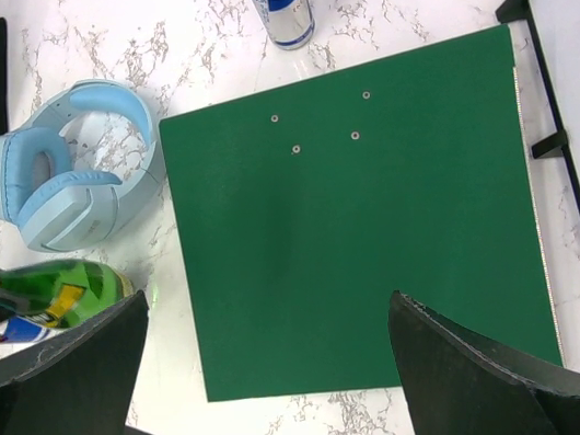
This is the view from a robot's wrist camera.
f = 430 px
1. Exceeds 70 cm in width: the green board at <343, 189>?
nope
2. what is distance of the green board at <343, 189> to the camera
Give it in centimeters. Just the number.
37.7
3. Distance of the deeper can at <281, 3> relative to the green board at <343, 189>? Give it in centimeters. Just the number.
19.5
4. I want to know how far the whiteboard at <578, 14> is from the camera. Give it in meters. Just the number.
0.344
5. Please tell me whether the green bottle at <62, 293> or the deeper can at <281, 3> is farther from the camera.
deeper can
